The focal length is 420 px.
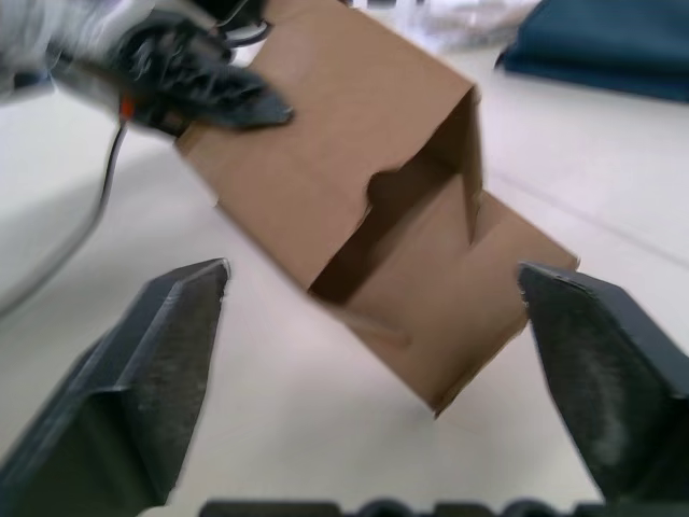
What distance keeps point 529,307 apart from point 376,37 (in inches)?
5.40

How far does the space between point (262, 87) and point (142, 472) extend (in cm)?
16.6

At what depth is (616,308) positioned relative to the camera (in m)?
0.07

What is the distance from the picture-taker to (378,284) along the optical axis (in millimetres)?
200

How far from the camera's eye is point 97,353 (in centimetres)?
6.2

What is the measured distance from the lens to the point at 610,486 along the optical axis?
69mm

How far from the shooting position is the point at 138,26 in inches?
7.99

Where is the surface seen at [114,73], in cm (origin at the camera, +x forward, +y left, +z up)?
(20.3, 11.2, 8.8)

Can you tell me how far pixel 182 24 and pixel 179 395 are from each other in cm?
20.1

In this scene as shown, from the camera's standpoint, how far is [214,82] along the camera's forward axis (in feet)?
0.64

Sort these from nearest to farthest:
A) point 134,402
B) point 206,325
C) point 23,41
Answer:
1. point 134,402
2. point 206,325
3. point 23,41

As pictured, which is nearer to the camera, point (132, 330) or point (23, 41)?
point (132, 330)

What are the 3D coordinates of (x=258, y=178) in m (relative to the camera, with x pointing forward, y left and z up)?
(0.187, 0.037, 0.034)

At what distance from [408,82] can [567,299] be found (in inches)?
4.84

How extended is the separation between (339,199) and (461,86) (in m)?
0.07

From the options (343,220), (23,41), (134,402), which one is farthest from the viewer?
(23,41)

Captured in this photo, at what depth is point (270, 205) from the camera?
182 millimetres

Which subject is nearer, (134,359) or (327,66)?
(134,359)

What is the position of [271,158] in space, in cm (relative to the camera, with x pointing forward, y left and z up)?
(18.6, 3.1, 4.2)

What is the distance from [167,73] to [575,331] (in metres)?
0.20

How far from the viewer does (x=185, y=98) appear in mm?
200

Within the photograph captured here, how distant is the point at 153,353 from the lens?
0.06 metres

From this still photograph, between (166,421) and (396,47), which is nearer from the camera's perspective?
(166,421)
